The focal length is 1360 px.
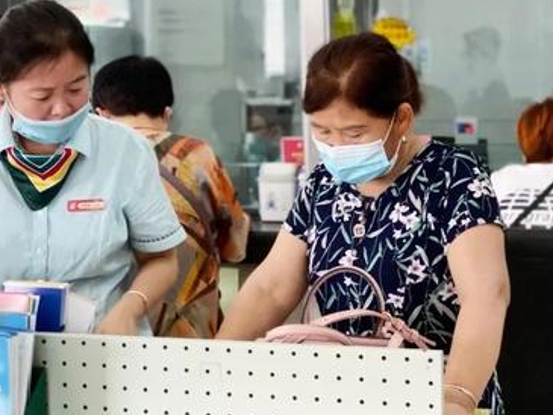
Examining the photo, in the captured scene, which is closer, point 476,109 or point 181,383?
point 181,383

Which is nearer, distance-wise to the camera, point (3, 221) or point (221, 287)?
point (3, 221)

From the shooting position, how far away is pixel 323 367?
6.88 feet

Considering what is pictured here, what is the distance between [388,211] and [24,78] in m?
0.80

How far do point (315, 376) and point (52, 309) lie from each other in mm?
493

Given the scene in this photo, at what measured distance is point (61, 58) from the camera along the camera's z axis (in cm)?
276

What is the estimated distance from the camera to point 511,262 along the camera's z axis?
425 cm

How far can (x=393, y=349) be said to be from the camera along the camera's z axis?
6.82ft

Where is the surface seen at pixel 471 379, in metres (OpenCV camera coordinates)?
(0.34, 0.30, 2.37)

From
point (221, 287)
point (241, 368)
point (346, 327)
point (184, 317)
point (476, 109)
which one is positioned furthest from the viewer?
point (476, 109)

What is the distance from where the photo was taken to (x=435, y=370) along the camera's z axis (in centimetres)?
205

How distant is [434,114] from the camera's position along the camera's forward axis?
20.8ft

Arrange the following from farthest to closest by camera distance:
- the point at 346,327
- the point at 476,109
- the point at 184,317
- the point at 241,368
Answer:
1. the point at 476,109
2. the point at 184,317
3. the point at 346,327
4. the point at 241,368

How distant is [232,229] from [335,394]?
217cm

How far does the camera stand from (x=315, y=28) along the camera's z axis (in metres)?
5.21

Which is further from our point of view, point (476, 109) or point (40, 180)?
point (476, 109)

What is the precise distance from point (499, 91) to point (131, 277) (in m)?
3.55

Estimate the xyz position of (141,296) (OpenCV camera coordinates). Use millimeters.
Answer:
(-286, 188, 2873)

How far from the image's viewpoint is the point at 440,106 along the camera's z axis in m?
6.34

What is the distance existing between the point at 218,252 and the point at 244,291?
5.29 ft

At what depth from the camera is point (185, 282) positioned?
3.98 m

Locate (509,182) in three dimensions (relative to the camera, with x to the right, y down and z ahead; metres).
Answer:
(0.80, -0.08, 4.68)

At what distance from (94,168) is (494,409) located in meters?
0.96
